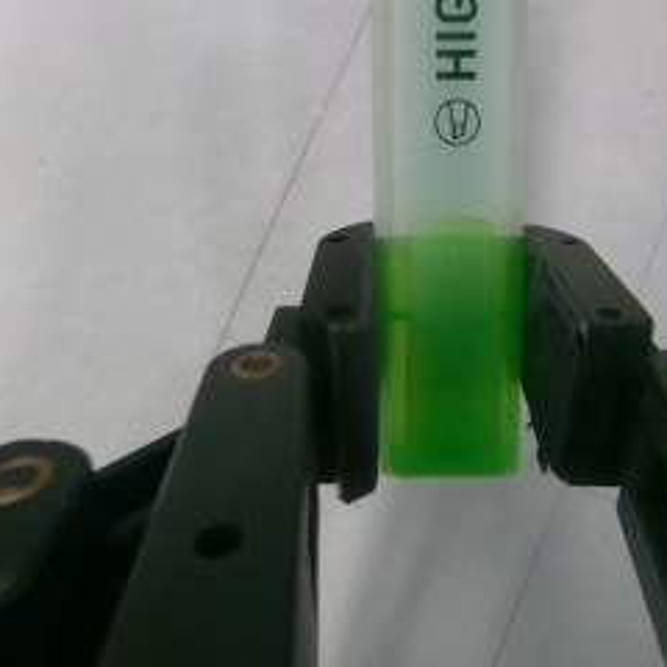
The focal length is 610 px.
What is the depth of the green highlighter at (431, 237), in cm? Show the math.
Physical size: about 2.2 cm
Endpoints: (376, 237), (521, 239)
Size in the image = sqrt((521 - 376)^2 + (239 - 237)^2) = 145 px
Depth = focal length * physical size / size in the image = 610 * 2.2 / 145 = 9.3 cm
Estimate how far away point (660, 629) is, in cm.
7.2
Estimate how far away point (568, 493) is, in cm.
14.6
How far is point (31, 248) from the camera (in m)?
0.158
